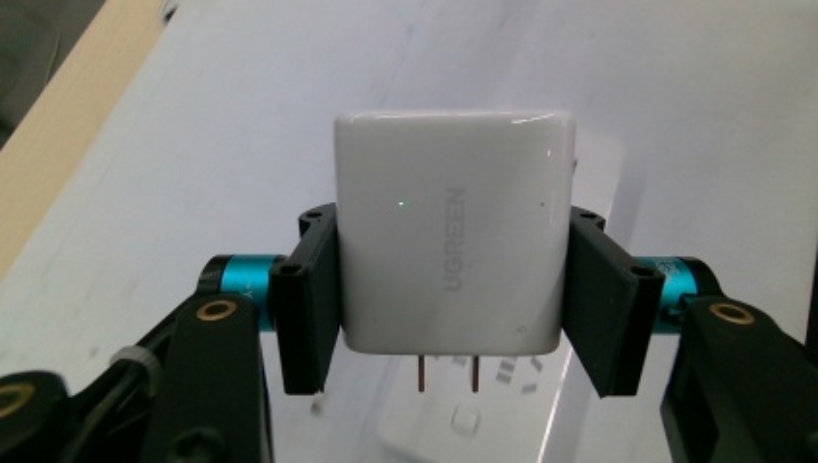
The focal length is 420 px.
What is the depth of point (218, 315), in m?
0.070
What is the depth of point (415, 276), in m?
0.090
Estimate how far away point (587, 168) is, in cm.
26.2
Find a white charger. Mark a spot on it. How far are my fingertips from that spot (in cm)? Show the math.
Where the fingertips would meet: at (444, 259), depth ≈ 11.4 cm
White charger: at (456, 176), depth ≈ 8.5 cm
Ahead = object depth − fingertip depth = 8.5 − 11.4 = -2.9 cm
Right of the fingertips ≈ 0.0 cm
Down from the fingertips ≈ -1.9 cm
Distance = √(ahead² + right² + down²) = √((-2.9)² + 0.0² + (-1.9)²) = 3.5 cm
